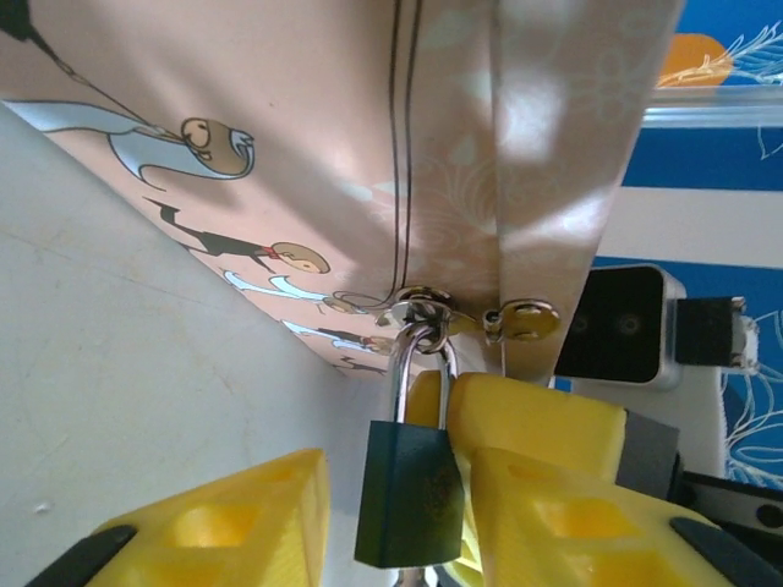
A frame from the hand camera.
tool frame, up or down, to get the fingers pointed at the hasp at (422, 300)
Up.

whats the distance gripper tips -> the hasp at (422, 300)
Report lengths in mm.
Roughly 35 mm.

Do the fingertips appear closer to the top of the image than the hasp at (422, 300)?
No.

